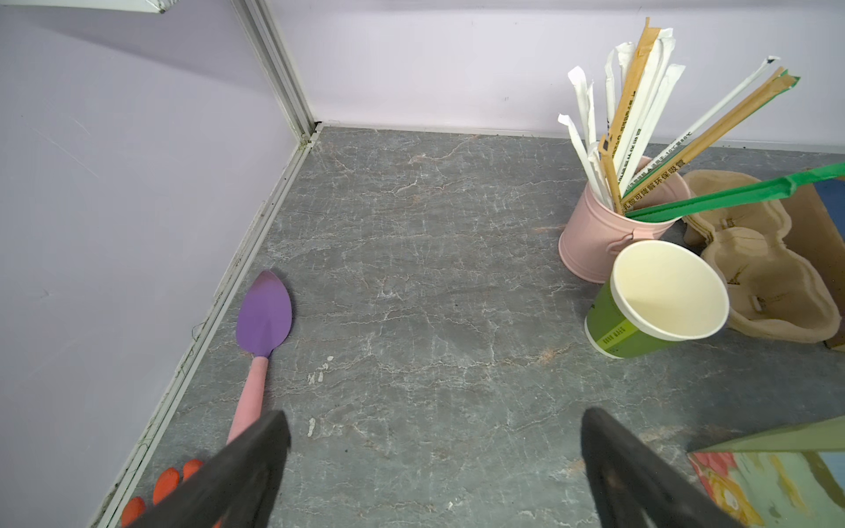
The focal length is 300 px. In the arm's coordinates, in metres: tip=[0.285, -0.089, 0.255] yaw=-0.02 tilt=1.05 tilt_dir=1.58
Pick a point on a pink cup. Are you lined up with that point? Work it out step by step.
Pink cup: pixel (597, 235)
Where the gripper would land, going straight down: (437, 458)
Gap right in the picture ~ 0.181 m
Gap up in the picture ~ 0.189 m
Picture right, in the arm's axes = (cos(yaw), sin(yaw)) = (cos(-0.02), sin(-0.02)) = (1.000, -0.020)
Picture up, in the arm's axes = (-sin(yaw), cos(yaw)) = (0.020, 1.000)
Move = gap right * picture right + gap up * picture up = 0.181 * (1.000, -0.020) + 0.189 * (0.020, 1.000) = (0.185, 0.185) m
Target = tip + move = (0.285, -0.089) + (0.185, 0.185) = (0.470, 0.096) m
Length of the move = sqrt(0.185**2 + 0.185**2) = 0.262 m
Lined up (within 0.02 m)? 0.262 >= 0.02, so no
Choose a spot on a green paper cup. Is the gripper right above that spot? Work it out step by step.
Green paper cup: pixel (661, 303)
Where the gripper would land, going straight down: (437, 458)
Gap right in the picture ~ 0.236 m
Gap up in the picture ~ 0.122 m
Picture right, in the arm's axes = (cos(yaw), sin(yaw)) = (cos(-0.02), sin(-0.02)) = (1.000, -0.020)
Picture up, in the arm's axes = (-sin(yaw), cos(yaw)) = (0.020, 1.000)
Move = gap right * picture right + gap up * picture up = 0.236 * (1.000, -0.020) + 0.122 * (0.020, 1.000) = (0.238, 0.117) m
Target = tip + move = (0.285, -0.089) + (0.238, 0.117) = (0.523, 0.028) m
Length of the move = sqrt(0.238**2 + 0.117**2) = 0.265 m
Lined up (within 0.02 m)? 0.265 >= 0.02, so no
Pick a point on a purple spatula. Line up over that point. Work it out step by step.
Purple spatula: pixel (265, 316)
Where the gripper would land, going straight down: (437, 458)
Gap right in the picture ~ -0.219 m
Gap up in the picture ~ 0.149 m
Picture right, in the arm's axes = (cos(yaw), sin(yaw)) = (cos(-0.02), sin(-0.02)) = (1.000, -0.020)
Picture up, in the arm's axes = (-sin(yaw), cos(yaw)) = (0.020, 1.000)
Move = gap right * picture right + gap up * picture up = -0.219 * (1.000, -0.020) + 0.149 * (0.020, 1.000) = (-0.216, 0.153) m
Target = tip + move = (0.285, -0.089) + (-0.216, 0.153) = (0.069, 0.064) m
Length of the move = sqrt((-0.216)**2 + 0.153**2) = 0.265 m
Lined up to begin with (within 0.02 m)? 0.265 >= 0.02, so no
